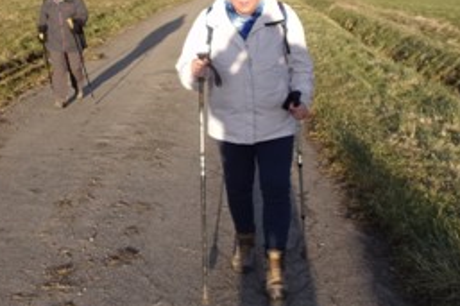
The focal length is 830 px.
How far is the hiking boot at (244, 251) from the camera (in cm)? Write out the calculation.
Endpoints: (244, 234), (242, 273)
True size ≈ 19.6 cm
Size in pixels = √((244 - 242)² + (273 - 234)²) = 39 px
Depth = focal length · true size / size in pixels = 830 · 19.6 / 39 = 417.1 cm
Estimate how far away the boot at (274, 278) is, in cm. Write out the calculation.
Endpoints: (275, 249), (275, 300)
True size ≈ 23.9 cm
Size in pixels = 300 - 249 = 51 px
Depth = focal length · true size / size in pixels = 830 · 23.9 / 51 = 389.0 cm
